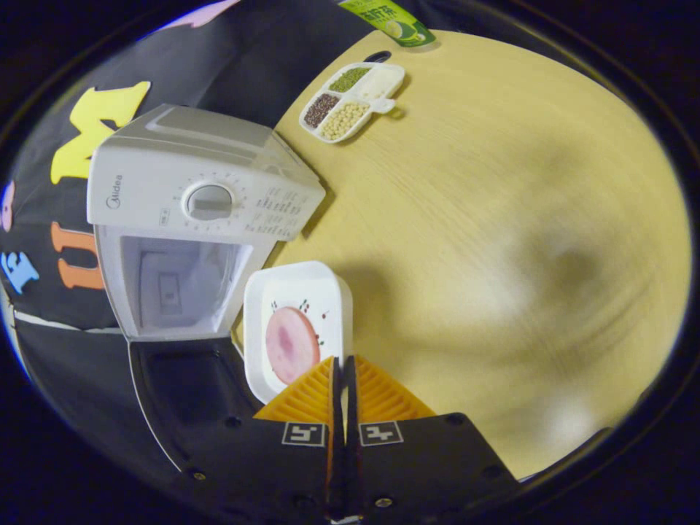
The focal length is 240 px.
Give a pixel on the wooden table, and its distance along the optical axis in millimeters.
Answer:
(487,240), 149 millimeters

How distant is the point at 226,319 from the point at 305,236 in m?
0.281

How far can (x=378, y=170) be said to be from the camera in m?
0.218

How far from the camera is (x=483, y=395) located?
0.133 metres

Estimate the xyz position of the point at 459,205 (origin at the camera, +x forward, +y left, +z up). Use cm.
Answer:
(16.4, -8.6, 5.1)

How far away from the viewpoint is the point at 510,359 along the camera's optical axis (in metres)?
0.125

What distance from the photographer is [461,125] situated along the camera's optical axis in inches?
6.13

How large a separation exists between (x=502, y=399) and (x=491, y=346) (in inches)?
2.21

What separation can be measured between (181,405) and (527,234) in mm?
579

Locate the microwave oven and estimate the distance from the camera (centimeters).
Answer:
(189, 197), 15.1 centimeters

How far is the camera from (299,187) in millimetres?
212

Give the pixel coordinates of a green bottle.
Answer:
[389,18]

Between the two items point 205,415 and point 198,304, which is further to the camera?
point 198,304

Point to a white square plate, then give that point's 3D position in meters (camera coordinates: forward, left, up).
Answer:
(298, 281), at (0.194, 0.043, -0.018)

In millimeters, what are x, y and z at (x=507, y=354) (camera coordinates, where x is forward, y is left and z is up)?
(128, -115, -74)

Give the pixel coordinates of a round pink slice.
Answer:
(292,344)

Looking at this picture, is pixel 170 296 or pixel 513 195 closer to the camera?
pixel 513 195

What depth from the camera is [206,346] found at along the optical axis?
0.410m

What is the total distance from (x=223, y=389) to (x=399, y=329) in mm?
408

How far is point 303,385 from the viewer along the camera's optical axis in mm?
104

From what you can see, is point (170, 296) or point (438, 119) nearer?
point (438, 119)

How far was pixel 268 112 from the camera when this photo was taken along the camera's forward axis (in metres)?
0.405
